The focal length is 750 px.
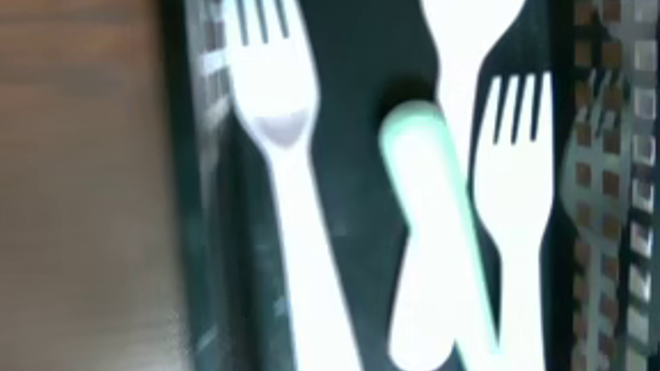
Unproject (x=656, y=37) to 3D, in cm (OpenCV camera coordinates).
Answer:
(8.6, -3.9, 20.2)

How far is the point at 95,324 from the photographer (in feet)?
0.816

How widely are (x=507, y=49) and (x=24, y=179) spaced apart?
16.3cm

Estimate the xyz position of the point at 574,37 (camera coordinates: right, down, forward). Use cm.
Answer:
(7.7, -4.7, 24.1)

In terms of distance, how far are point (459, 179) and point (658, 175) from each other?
0.201 ft

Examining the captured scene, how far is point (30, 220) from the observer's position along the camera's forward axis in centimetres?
23.9

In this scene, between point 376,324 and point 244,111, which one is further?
point 376,324

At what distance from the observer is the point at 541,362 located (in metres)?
0.266

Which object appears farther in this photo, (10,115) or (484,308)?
(484,308)

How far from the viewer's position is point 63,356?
0.818 feet

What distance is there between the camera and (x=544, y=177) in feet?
0.828

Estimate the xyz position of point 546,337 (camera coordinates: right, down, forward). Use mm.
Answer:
(75, 53, 264)

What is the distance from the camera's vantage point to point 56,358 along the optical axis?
24.9 centimetres

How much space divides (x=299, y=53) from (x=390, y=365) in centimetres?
11.4

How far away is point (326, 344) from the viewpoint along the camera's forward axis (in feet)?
0.825

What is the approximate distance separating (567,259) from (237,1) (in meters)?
0.140

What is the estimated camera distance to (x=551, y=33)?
0.246 m

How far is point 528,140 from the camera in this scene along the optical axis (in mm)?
251

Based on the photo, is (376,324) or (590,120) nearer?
(590,120)

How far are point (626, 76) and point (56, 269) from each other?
187 millimetres

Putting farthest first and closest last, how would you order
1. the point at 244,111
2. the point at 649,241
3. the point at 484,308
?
the point at 484,308
the point at 244,111
the point at 649,241

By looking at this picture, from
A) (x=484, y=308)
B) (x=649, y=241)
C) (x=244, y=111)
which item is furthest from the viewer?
(x=484, y=308)

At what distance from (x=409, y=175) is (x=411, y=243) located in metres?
0.024
